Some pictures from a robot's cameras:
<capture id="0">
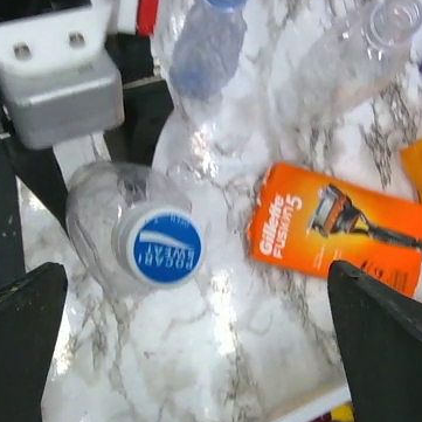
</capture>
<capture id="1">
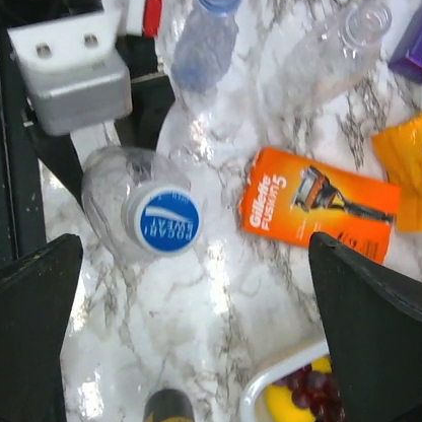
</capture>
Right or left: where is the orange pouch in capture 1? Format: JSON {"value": "right"}
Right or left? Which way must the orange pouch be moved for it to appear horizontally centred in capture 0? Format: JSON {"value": "left"}
